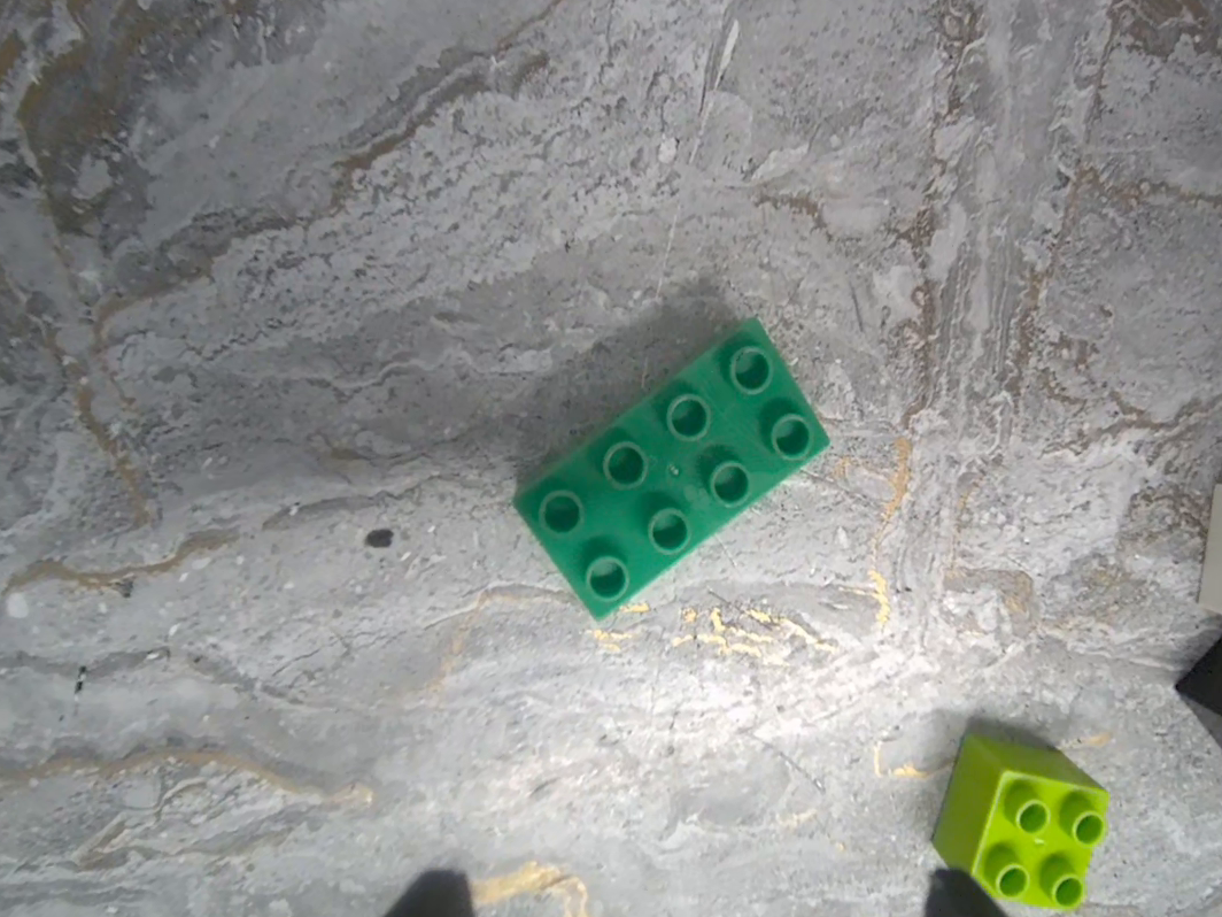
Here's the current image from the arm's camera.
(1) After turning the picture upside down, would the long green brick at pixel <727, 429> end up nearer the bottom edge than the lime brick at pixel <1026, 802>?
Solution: yes
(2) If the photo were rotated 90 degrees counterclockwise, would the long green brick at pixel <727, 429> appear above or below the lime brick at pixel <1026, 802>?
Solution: below
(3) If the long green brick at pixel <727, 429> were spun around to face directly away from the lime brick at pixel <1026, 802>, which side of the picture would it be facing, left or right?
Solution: left
